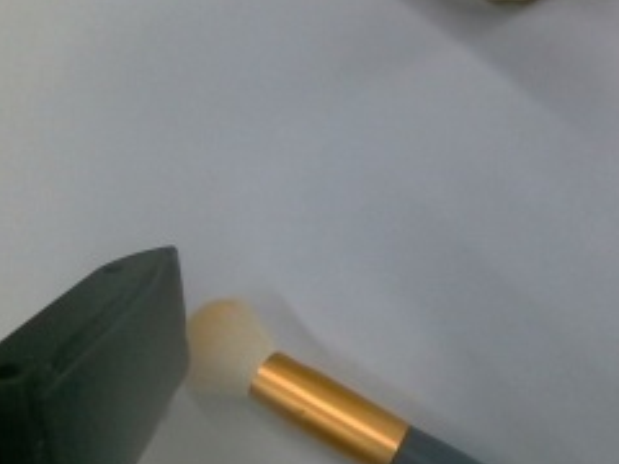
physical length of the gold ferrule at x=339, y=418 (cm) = 4.6
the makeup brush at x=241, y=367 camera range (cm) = 16.3
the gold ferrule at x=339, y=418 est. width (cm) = 1.6
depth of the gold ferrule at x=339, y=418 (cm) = 16.0
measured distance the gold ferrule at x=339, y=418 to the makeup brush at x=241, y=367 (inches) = 1.3
